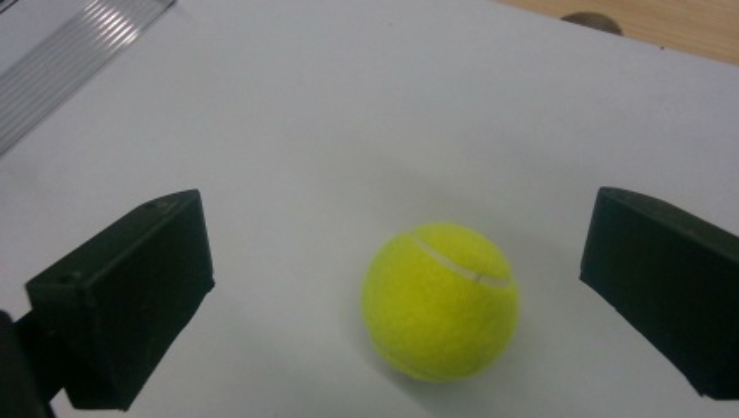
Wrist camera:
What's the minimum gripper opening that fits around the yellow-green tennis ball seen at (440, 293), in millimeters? 60 millimeters
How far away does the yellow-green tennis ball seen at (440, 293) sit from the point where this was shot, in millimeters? 136 millimeters
